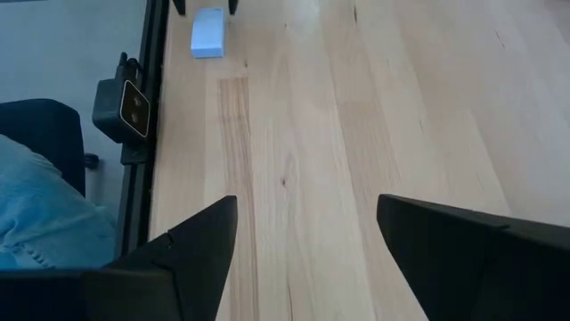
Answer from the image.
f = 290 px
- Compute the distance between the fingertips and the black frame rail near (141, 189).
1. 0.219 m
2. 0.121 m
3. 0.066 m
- 1.
